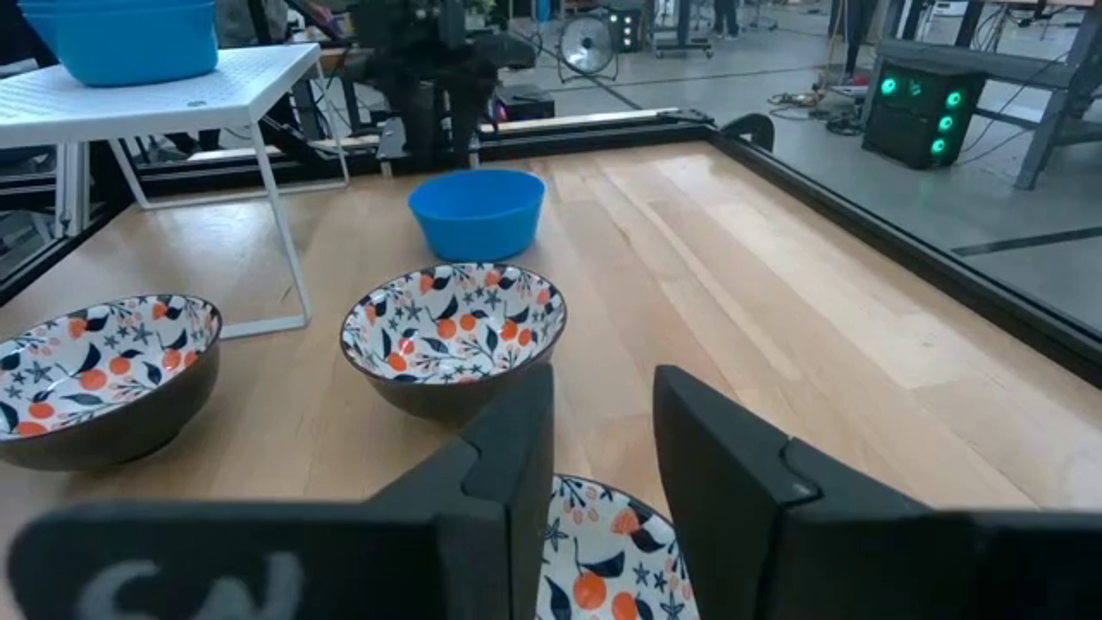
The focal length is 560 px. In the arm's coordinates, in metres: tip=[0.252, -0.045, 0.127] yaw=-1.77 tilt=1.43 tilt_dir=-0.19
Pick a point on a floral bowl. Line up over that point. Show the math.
Floral bowl: at (613, 576)
Spot straight below the gripper: below the picture
Offset right in the picture ≈ 0.008 m
Offset up in the picture ≈ 0.038 m
Picture right, in the arm's axes = (cos(yaw), sin(yaw)) = (cos(-1.77), sin(-1.77)) = (-0.198, -0.980)
Picture up, in the arm's axes = (-sin(yaw), cos(yaw)) = (0.980, -0.198)
Move = offset right * picture right + offset up * picture up = 0.008 * (-0.198, -0.980) + 0.038 * (0.980, -0.198) = (0.036, -0.015) m
New position = tip + move = (0.252, -0.045) + (0.036, -0.015) = (0.288, -0.060) m
Length of the move = sqrt(0.036^2 + (-0.015)^2) = 0.039 m
Lined up before the move (within 0.02 m)? 0.039 >= 0.02, so no
